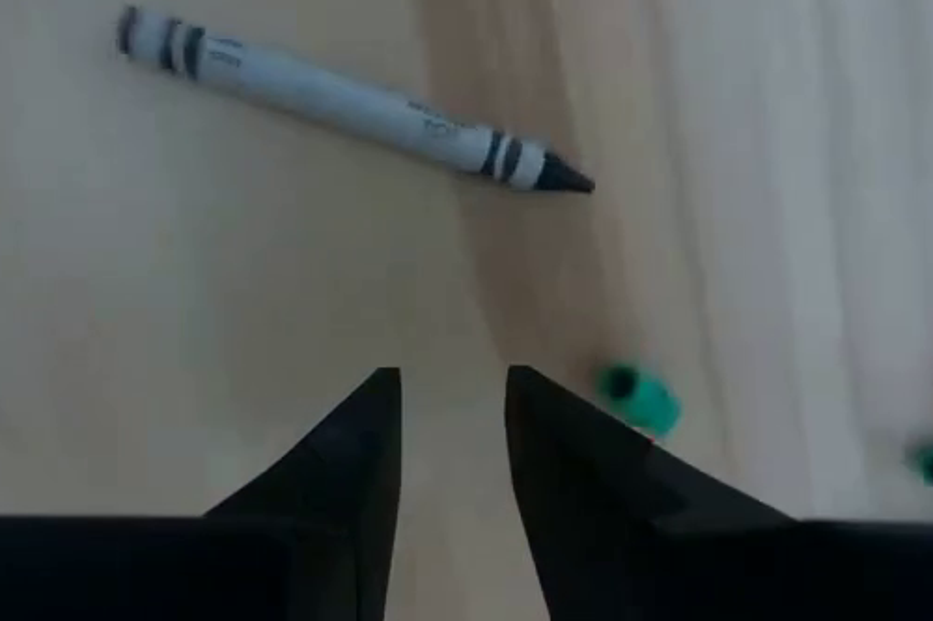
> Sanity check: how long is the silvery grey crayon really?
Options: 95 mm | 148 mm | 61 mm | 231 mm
95 mm
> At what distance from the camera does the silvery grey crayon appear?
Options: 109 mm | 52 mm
109 mm
